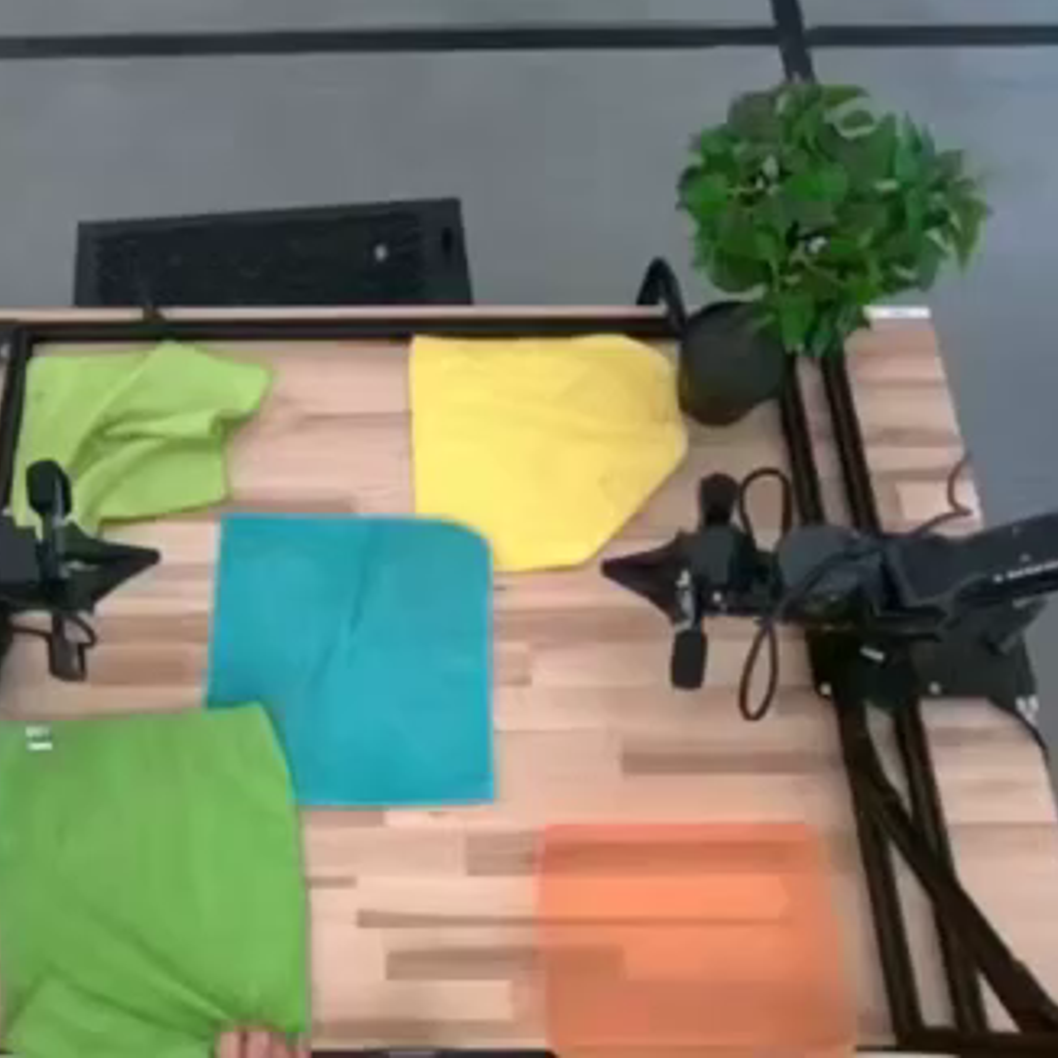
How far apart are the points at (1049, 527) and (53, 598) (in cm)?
79.4
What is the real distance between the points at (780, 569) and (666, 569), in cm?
10.6
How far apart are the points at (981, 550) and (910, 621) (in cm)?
7.9
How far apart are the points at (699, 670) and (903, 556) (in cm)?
19.2
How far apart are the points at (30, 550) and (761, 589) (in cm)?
60.0
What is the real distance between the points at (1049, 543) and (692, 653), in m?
0.284
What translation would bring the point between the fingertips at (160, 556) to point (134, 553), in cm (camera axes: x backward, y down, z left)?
0.9, -0.3, 2.0
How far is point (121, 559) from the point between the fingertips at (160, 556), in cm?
3.4
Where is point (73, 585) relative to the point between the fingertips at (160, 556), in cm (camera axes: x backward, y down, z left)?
3.2, 2.2, 6.6
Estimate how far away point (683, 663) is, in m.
0.866
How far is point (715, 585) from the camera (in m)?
0.839
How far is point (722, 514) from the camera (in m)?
0.921
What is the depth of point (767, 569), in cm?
88.3
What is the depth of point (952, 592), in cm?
82.8
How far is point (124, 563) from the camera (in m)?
0.875
